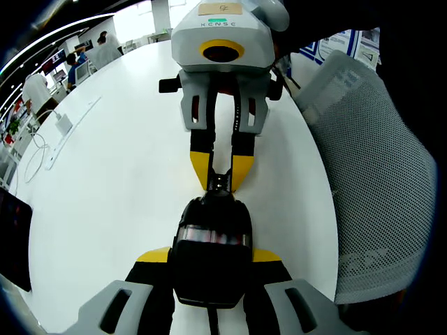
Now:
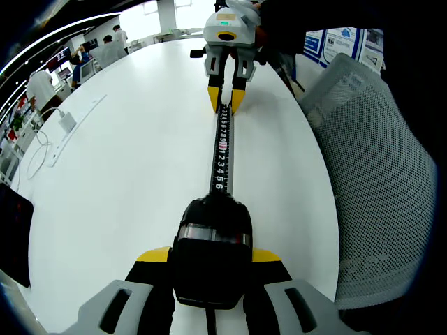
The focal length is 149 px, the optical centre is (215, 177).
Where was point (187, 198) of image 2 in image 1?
[185, 198]
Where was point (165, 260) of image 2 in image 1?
[165, 261]
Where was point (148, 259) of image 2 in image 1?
[148, 259]
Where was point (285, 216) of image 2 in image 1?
[284, 214]
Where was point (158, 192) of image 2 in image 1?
[156, 194]
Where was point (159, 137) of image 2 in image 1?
[155, 138]
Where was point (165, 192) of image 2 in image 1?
[162, 193]
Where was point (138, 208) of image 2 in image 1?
[136, 210]
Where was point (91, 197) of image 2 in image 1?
[89, 200]
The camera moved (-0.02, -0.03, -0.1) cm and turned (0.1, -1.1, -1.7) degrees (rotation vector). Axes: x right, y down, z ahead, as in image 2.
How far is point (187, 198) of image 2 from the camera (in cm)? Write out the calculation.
In image 1: (185, 198)
Lens distortion: small
With the camera's turn undone = (185, 198) rotated by (-0.1, 1.1, 1.7) degrees = (187, 197)
Shift in y = 197 − 198 = -1 px, too small to triangulate
Estimated depth ≈ 17.3 cm
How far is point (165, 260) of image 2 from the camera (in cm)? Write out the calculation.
In image 1: (165, 261)
Lens distortion: too large to triangulate
Estimated depth ≈ 8.4 cm
